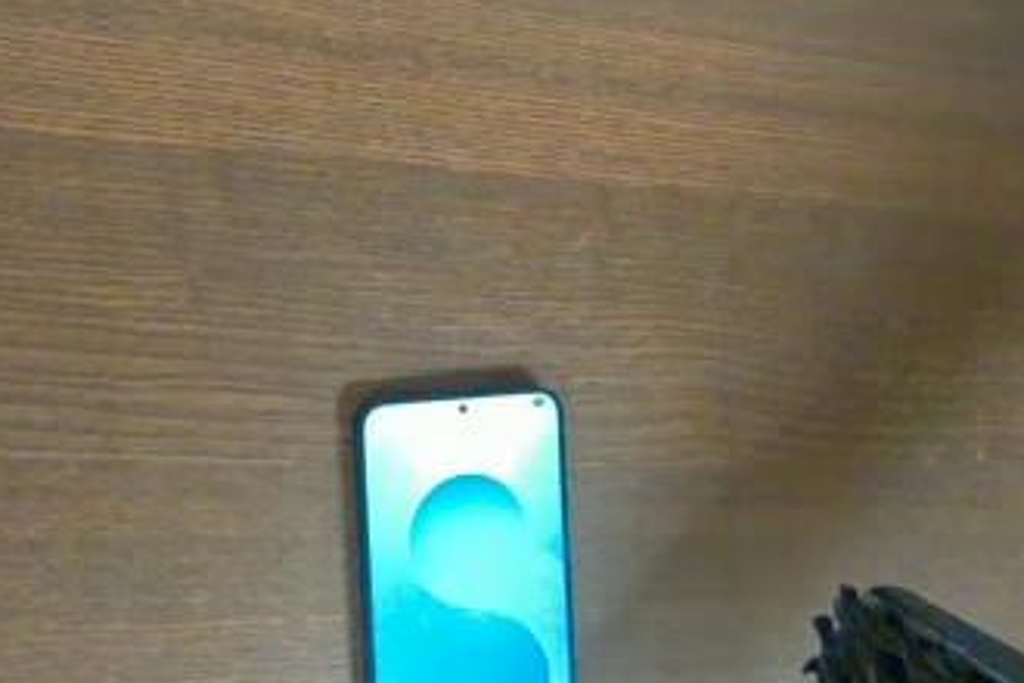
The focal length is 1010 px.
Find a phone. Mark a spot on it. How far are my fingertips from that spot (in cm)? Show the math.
Where the fingertips would meet: at (373, 632), depth ≈ 9.5 cm
Phone: at (460, 454), depth ≈ 34.9 cm
Ahead = object depth - fingertip depth = 34.9 - 9.5 = 25.4 cm
Right of the fingertips ≈ 2.8 cm
Down from the fingertips ≈ 2.8 cm
Straight-line distance = √(ahead² + right² + down²) = √(25.4² + 2.8² + 2.8²) = 25.7 cm
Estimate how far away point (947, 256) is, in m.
0.43
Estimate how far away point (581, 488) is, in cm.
37.3
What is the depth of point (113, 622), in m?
0.32
